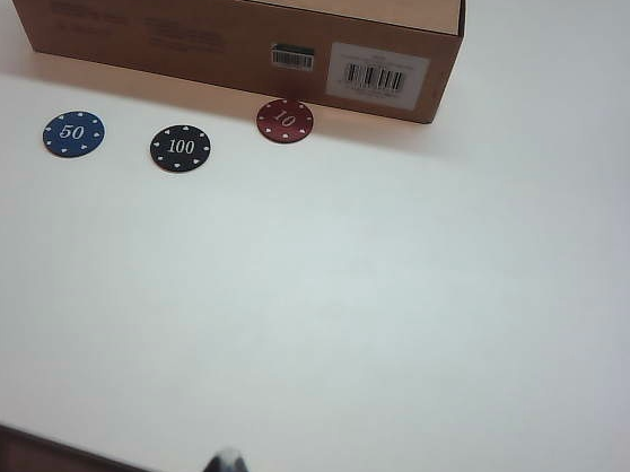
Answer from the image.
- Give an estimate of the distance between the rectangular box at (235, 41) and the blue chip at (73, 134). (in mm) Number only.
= 120
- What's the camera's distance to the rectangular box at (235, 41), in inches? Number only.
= 12.9
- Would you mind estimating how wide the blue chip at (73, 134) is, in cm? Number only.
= 3.9
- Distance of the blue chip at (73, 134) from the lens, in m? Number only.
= 0.334
